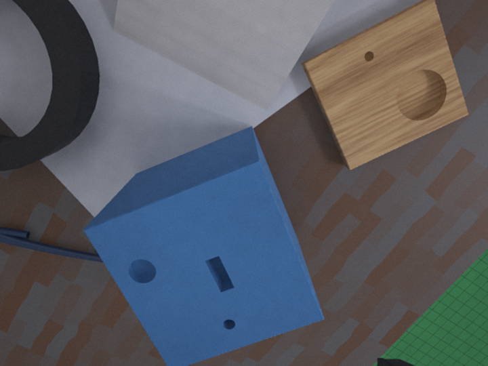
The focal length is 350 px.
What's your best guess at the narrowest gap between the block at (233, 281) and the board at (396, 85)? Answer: 3.9 cm
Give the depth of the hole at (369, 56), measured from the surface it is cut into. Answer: 0.3 cm
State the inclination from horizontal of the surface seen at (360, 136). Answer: 0°
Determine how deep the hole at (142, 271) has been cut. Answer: 0.4 cm
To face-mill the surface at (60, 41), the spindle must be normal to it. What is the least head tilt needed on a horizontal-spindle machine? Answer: 90°
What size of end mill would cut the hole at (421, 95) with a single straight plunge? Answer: 2.7 cm
